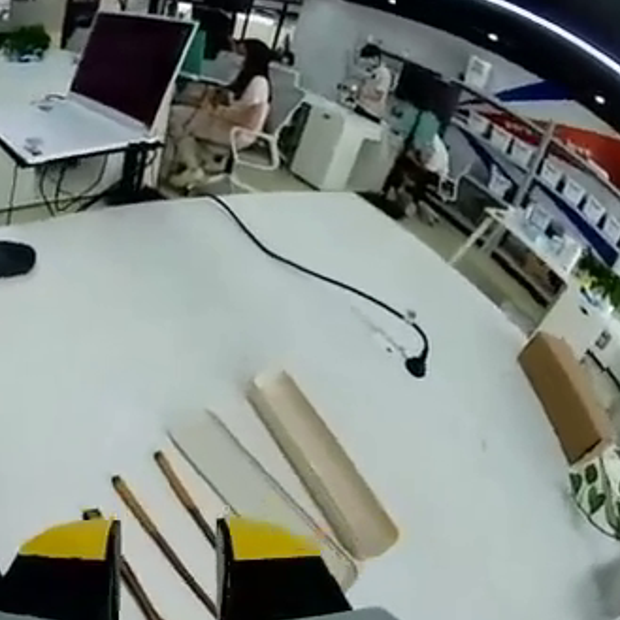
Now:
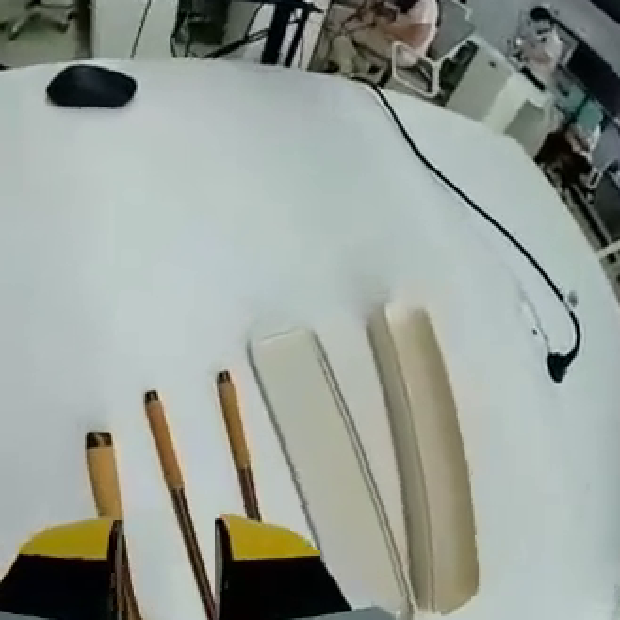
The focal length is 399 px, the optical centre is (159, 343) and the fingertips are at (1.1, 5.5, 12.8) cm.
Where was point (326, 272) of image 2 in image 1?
[208, 366]
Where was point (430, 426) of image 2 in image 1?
[314, 446]
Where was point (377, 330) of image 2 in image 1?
[254, 396]
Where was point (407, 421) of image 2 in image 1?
[295, 448]
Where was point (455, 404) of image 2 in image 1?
[326, 426]
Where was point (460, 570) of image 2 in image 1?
[379, 528]
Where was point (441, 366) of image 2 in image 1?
[308, 405]
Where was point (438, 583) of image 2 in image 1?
[364, 541]
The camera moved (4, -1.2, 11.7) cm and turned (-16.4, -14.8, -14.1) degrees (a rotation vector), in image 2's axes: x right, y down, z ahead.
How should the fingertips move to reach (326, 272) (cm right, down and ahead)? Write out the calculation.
In image 1: (208, 366)
Lens distortion: too large to triangulate
Estimated depth ~ 30.6 cm
Right of the camera ~ 13.8 cm
Down from the camera ~ -5.9 cm
From the fingertips = (right, down, depth) - fingertips = (13.8, -5.9, 30.6) - (1.1, 5.5, 12.8) = (12.7, -11.4, 17.8) cm
Between the fingers? no
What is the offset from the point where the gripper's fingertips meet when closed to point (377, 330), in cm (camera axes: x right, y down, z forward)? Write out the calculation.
In image 1: (254, 396)
Lens distortion: too large to triangulate
Estimated depth ~ 27.8 cm
Right of the camera ~ 17.0 cm
Down from the camera ~ -1.0 cm
From the fingertips = (right, down, depth) - fingertips = (17.0, -1.0, 27.8) - (1.1, 5.5, 12.8) = (15.9, -6.5, 15.0) cm
Between the fingers? no
